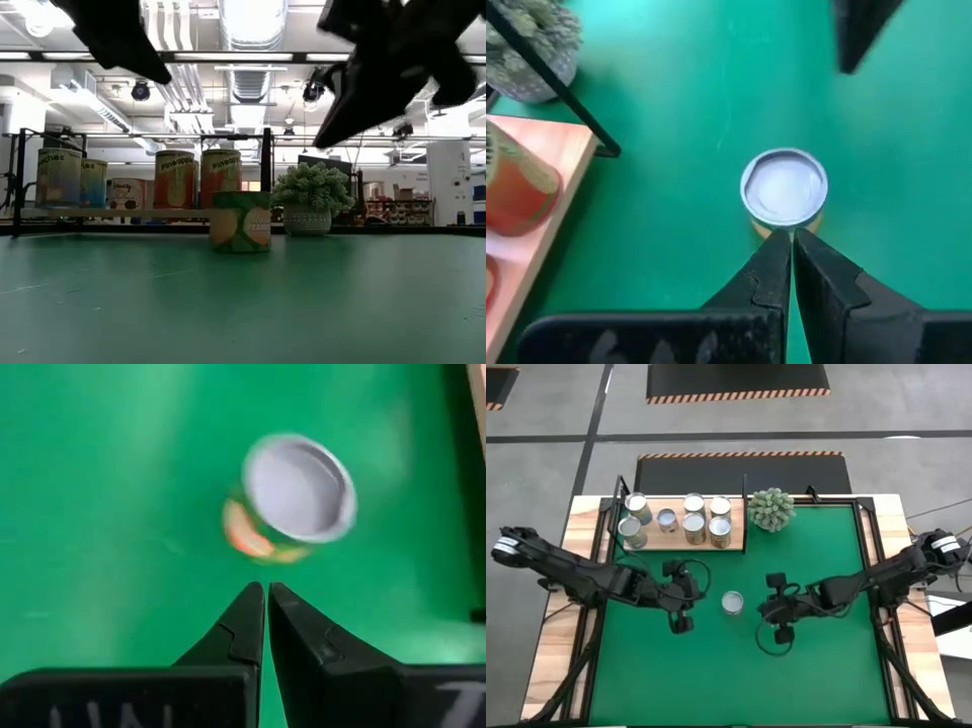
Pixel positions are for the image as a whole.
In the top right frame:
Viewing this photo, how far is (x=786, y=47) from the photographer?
1.241ft

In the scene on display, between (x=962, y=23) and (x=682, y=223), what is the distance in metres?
0.382

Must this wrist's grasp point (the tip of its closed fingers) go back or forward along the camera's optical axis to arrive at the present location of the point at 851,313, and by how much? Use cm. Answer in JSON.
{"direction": "back", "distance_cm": 5.4}

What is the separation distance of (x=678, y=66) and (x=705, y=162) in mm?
142

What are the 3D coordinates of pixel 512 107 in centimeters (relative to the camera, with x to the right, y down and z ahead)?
(-25.1, -8.8, 40.5)

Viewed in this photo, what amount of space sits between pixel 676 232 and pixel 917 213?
0.208 meters

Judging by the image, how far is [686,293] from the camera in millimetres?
268

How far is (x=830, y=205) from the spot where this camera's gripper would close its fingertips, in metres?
0.186

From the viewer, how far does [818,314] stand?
72 mm

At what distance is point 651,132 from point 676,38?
0.150 m

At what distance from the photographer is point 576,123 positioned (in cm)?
37.7

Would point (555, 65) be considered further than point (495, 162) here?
Yes

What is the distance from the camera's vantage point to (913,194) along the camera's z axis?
27.1 centimetres

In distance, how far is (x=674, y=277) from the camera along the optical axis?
10.85 inches

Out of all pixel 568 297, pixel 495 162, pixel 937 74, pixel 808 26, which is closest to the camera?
pixel 495 162

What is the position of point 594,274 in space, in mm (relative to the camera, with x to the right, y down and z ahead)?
(-113, 79, 289)

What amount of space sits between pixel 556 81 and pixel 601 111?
11.7cm

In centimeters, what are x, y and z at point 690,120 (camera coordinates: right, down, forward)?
(-4.0, -6.4, 35.2)

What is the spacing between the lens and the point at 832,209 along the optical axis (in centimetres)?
27.9

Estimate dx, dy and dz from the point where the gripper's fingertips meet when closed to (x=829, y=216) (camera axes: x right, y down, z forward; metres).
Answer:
(0.066, 0.009, 0.168)

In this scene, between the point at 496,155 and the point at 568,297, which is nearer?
the point at 496,155

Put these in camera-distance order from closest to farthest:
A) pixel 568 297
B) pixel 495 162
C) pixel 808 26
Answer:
1. pixel 495 162
2. pixel 568 297
3. pixel 808 26

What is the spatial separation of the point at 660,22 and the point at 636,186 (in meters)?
0.248

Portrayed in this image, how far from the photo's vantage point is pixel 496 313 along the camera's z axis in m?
0.247

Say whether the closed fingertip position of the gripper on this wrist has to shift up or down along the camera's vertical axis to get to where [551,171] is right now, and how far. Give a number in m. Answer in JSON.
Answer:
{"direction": "up", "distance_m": 0.029}

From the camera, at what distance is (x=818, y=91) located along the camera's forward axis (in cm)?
34.1

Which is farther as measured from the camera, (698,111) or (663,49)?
(663,49)
